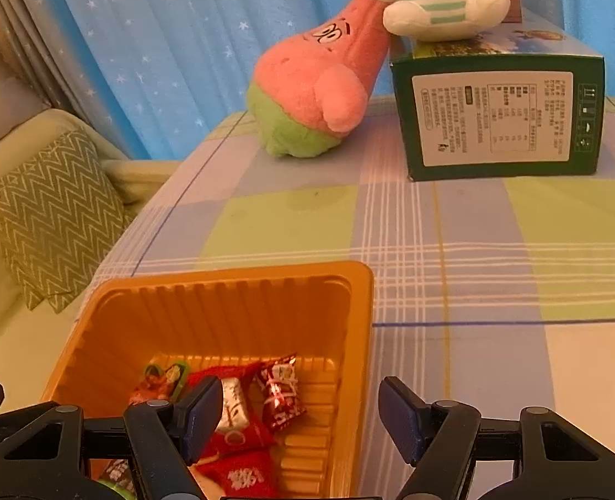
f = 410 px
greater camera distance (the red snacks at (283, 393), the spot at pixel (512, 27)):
the spot at pixel (512, 27)
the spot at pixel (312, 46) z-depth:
441 millimetres
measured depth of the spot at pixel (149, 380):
275 millimetres
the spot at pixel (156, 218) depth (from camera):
482 millimetres
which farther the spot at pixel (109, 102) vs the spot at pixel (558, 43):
the spot at pixel (109, 102)
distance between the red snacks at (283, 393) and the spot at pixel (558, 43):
396 millimetres
